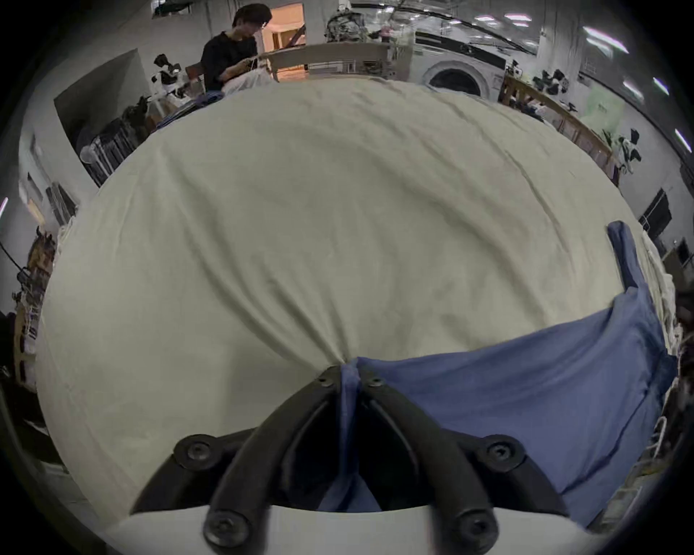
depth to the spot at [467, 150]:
19.2 cm
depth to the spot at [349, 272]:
11.5 cm
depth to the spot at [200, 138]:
23.5 cm
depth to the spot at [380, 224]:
13.1 cm
